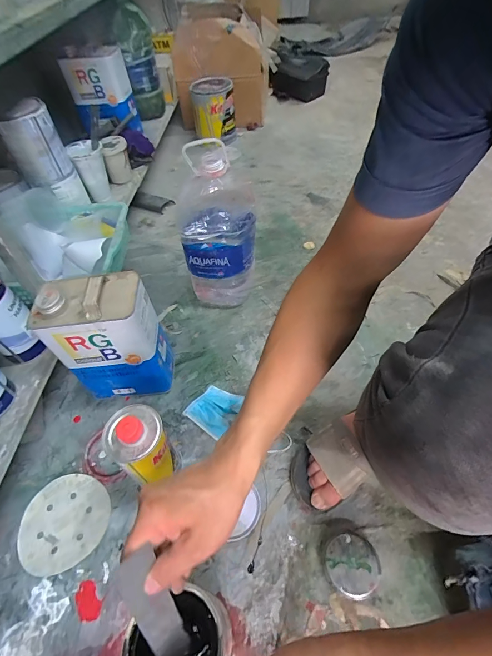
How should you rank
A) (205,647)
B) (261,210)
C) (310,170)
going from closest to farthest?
(205,647) < (261,210) < (310,170)

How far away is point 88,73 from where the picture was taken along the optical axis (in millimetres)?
967

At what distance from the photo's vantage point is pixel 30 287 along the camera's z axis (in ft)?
1.899

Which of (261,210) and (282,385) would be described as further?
(261,210)

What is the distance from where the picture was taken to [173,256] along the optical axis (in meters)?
0.964

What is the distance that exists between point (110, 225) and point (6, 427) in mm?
462

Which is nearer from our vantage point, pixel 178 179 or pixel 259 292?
pixel 259 292

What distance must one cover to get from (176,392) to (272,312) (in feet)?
0.958

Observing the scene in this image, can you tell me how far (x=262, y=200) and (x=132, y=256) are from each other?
0.458 metres

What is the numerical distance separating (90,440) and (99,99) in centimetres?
97.9

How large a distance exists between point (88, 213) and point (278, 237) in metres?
0.505

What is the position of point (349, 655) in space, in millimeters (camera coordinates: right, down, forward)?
(74, 233, 248)

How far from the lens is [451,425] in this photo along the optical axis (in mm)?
173

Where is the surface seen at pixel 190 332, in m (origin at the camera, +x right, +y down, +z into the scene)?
(-0.130, 0.009, 0.798)

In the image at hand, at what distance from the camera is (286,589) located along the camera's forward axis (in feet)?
1.624

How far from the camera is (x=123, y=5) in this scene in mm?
1043

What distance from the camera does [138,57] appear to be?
1.156 meters

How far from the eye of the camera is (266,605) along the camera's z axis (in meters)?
0.486

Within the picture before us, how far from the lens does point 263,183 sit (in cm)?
117.7

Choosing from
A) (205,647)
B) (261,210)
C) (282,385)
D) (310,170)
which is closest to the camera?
(282,385)

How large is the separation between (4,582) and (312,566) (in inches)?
18.38

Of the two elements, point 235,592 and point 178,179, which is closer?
point 235,592

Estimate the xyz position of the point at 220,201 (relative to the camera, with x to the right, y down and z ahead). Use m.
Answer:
(-0.052, -0.254, 0.686)
